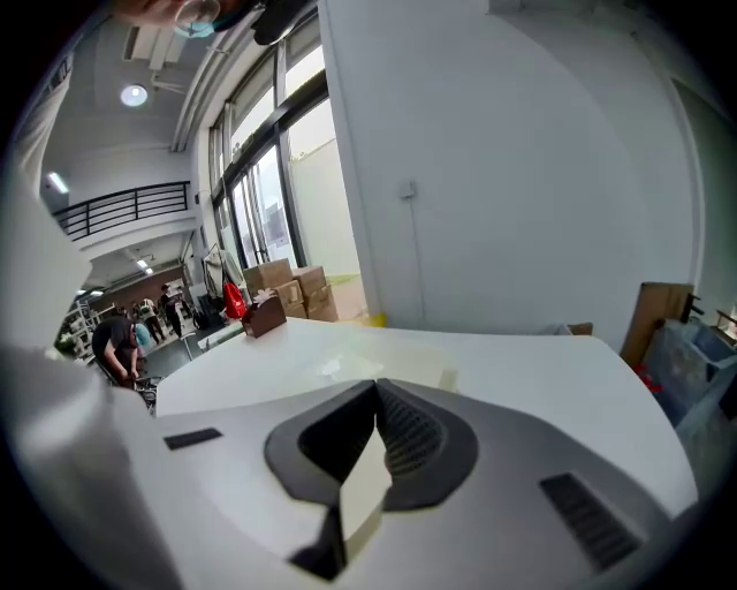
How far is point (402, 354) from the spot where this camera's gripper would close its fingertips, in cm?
29.9

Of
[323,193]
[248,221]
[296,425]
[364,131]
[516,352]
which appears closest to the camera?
[296,425]

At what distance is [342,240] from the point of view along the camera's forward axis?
151.4cm

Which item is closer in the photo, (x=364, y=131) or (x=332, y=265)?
(x=364, y=131)

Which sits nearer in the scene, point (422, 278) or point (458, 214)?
point (458, 214)

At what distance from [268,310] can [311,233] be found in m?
1.278

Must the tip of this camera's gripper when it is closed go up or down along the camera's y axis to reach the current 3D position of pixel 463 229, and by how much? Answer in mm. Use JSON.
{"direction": "up", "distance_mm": 347}

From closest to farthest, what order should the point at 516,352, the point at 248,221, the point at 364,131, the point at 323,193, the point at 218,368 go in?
1. the point at 516,352
2. the point at 218,368
3. the point at 364,131
4. the point at 323,193
5. the point at 248,221

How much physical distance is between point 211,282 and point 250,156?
6.382 feet

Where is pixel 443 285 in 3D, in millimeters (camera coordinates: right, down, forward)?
(368, -37, 877)

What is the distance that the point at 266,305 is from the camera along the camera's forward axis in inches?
23.85

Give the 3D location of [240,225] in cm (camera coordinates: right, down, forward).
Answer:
(-216.6, -108.4, 231.1)

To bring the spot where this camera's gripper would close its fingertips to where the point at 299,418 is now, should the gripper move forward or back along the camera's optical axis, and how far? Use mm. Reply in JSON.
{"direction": "back", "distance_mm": 43}

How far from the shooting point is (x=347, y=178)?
3.009 ft

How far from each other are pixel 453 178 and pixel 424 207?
199 millimetres

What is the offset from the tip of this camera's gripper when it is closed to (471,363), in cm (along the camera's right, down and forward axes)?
(20.0, 8.8, 19.8)

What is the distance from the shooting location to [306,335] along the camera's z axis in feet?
1.780

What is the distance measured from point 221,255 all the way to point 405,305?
2991 mm

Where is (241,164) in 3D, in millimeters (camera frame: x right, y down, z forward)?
(-1906, -1841, 1799)

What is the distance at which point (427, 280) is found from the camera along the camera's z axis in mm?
913

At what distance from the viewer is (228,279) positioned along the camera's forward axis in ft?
7.668

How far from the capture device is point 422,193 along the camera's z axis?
30.61 inches

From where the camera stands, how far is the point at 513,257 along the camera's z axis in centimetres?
66.9

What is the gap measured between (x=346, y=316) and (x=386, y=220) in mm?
1198

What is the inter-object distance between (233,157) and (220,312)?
242.6 cm

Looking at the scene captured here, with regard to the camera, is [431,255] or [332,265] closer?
[431,255]

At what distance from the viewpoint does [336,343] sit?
18.60 inches
